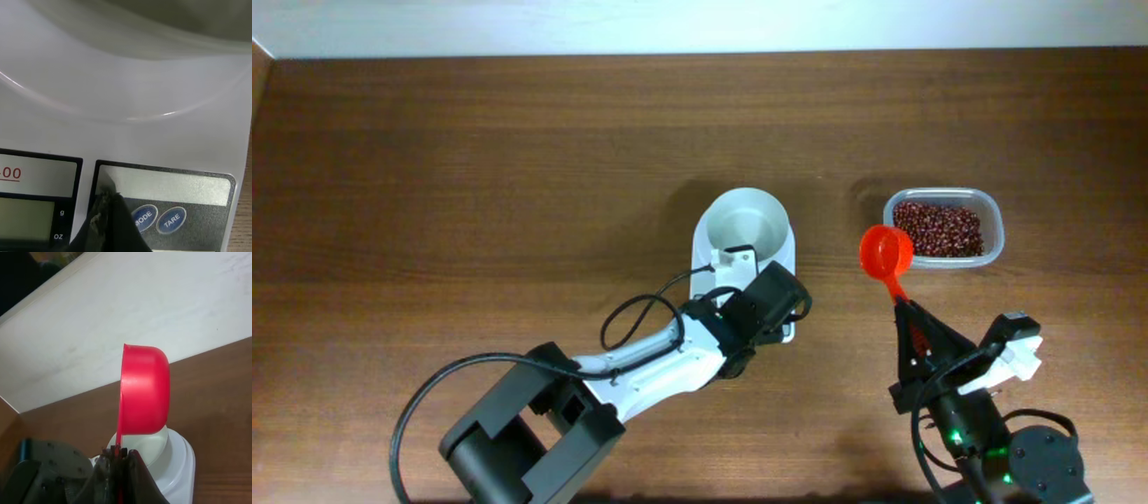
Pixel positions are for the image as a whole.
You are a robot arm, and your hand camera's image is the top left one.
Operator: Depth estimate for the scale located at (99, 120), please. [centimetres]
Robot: 9.4 cm
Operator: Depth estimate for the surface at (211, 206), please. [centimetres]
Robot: 11.0 cm
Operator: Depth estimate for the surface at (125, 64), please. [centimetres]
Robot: 9.9 cm
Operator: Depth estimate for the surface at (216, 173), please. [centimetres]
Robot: 10.9 cm
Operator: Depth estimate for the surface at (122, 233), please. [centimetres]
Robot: 6.3 cm
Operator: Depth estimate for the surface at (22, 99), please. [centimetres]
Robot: 8.7 cm
